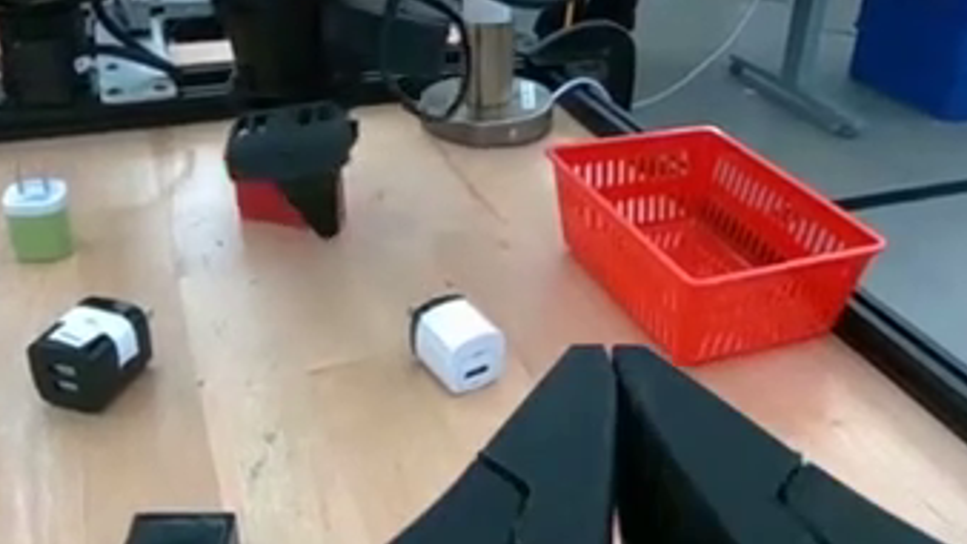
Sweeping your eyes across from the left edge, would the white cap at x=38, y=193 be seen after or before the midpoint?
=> before
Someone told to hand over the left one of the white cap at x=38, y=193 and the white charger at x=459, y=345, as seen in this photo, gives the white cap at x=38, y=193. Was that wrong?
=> no
